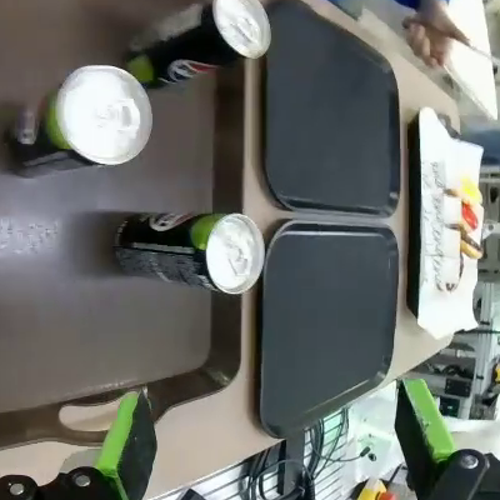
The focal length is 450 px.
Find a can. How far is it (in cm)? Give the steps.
Location: (214, 251)
Endpoints: (190, 214), (190, 285)
Size in pixels = 285 - 214 = 71 px
Real size ≈ 4.7 cm
Depth = focal length · real size / size in pixels = 450 · 4.7 / 71 = 29.8 cm
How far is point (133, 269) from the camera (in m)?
0.341
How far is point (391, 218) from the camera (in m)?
0.722
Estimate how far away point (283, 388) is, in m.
0.528
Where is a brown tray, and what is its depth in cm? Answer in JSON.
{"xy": [39, 329], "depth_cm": 30.5}
